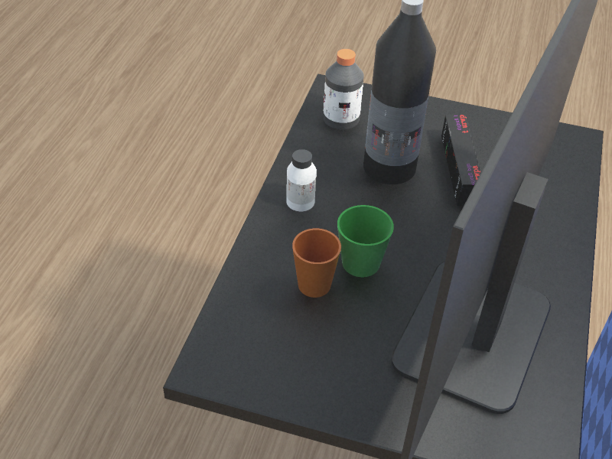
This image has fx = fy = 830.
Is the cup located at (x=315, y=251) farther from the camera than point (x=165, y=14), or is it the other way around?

point (x=165, y=14)

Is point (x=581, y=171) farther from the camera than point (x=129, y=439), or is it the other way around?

point (x=129, y=439)

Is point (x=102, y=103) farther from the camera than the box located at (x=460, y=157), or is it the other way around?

point (x=102, y=103)

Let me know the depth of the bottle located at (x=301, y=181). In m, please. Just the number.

1.26

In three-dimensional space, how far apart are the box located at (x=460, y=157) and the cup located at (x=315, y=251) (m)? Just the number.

0.31

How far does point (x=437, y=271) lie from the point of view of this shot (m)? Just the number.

1.21

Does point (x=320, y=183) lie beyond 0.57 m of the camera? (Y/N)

Y

